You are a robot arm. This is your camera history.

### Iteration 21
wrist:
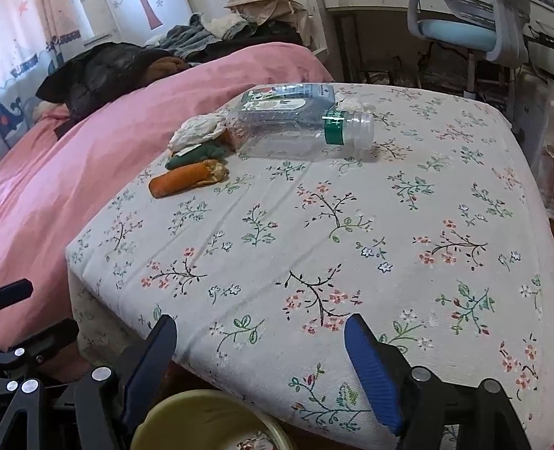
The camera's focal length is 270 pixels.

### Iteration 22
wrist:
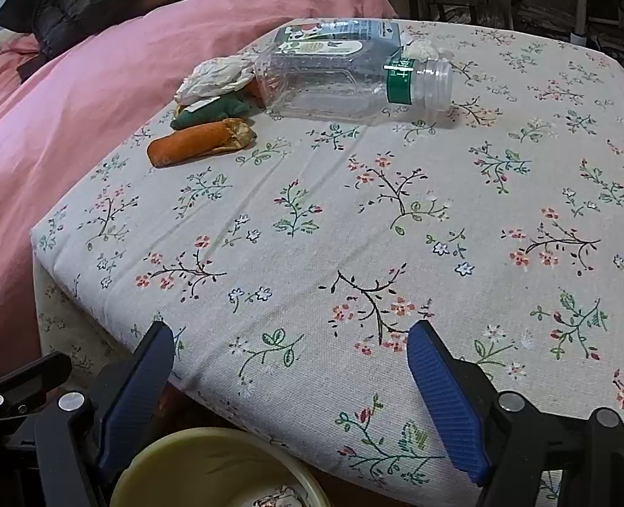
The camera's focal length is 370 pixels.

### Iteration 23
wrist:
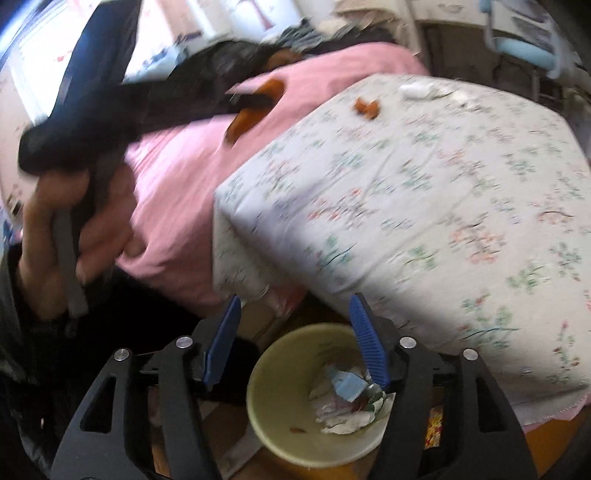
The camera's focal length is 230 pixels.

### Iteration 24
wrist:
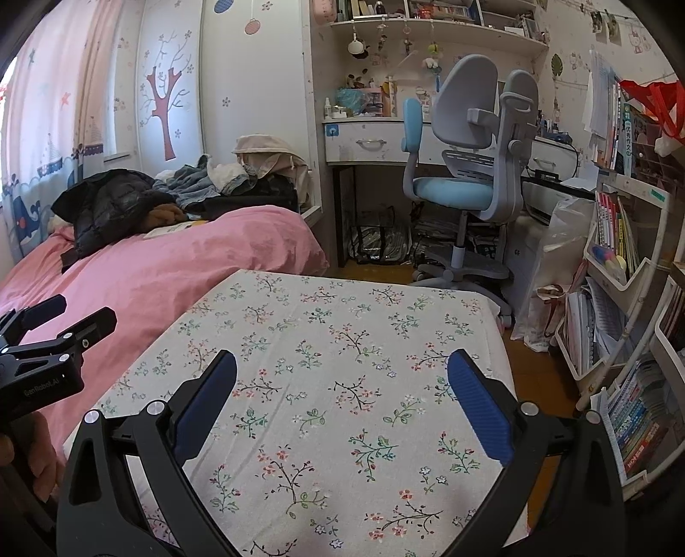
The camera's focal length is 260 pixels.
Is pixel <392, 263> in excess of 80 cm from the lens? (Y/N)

Y.

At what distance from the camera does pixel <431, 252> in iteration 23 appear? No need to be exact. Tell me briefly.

About 14 cm.

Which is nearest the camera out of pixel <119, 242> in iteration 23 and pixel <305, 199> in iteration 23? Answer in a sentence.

Pixel <119, 242> in iteration 23 is nearer.

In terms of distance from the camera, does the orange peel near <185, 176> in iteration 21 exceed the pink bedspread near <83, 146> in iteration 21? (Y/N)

N.

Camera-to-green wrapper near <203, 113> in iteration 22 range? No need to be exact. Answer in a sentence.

The depth is 29 cm.

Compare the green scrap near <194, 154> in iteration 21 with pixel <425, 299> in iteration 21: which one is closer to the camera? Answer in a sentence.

Pixel <425, 299> in iteration 21 is closer.

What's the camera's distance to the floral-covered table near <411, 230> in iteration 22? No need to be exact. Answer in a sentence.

Its depth is about 20 cm.

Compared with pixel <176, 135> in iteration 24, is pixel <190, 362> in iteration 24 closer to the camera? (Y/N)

Y.

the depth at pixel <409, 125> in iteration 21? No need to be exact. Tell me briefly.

Around 31 cm.

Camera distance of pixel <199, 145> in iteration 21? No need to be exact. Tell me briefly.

Approximately 31 cm.

